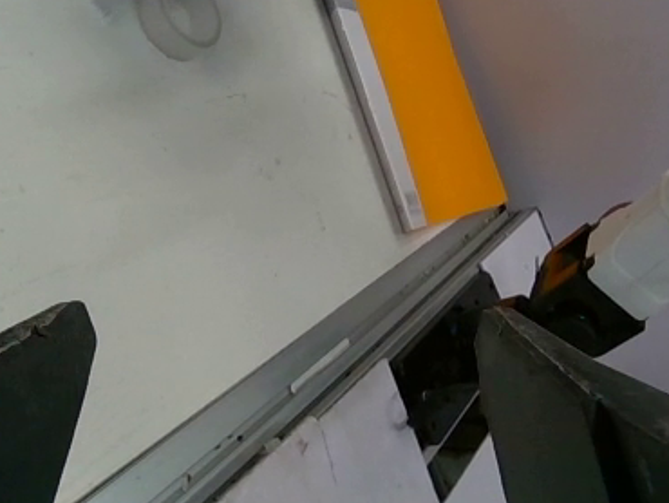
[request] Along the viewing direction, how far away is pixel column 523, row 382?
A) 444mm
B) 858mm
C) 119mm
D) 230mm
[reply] C
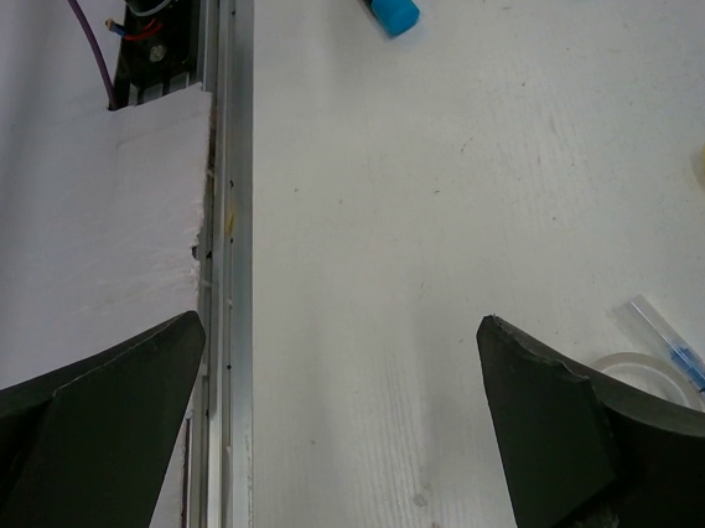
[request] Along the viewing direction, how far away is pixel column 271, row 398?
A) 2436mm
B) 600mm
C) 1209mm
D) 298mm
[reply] D
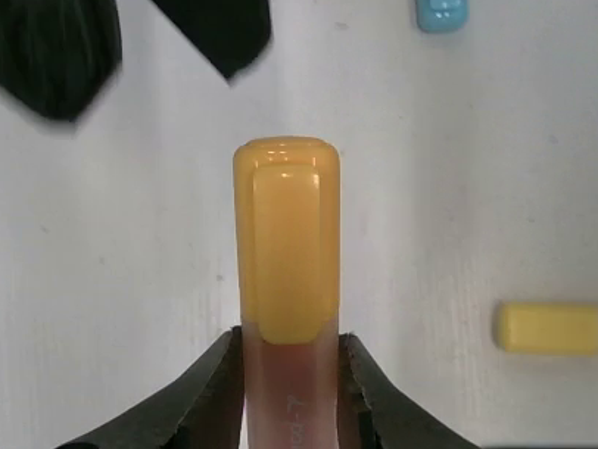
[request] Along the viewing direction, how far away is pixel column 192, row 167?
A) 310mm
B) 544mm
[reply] A
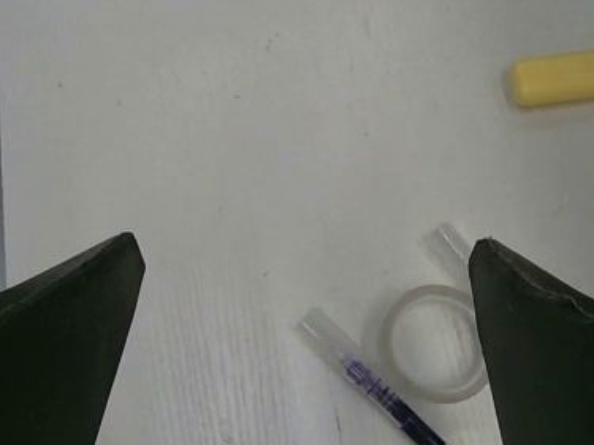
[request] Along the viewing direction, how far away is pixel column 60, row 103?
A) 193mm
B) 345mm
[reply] B
